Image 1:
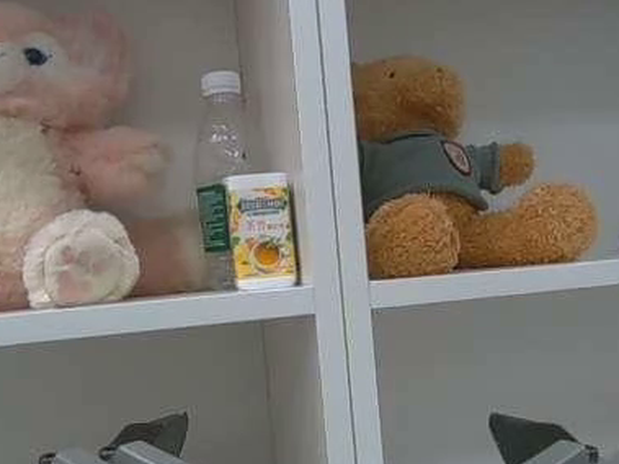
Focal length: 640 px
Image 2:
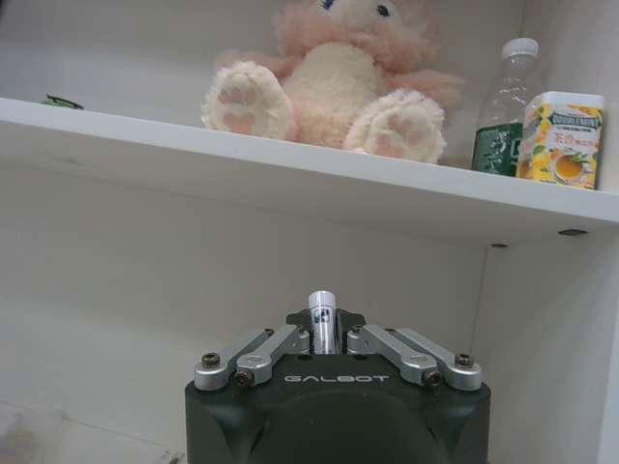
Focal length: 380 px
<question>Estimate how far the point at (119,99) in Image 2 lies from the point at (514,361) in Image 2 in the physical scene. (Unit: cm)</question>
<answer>58.4cm.</answer>
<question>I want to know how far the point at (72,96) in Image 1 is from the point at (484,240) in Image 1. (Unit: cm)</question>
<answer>35.3cm.</answer>
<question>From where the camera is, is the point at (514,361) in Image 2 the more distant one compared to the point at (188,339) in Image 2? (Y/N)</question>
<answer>N.</answer>
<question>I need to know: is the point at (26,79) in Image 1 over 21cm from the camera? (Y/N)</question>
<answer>Y.</answer>
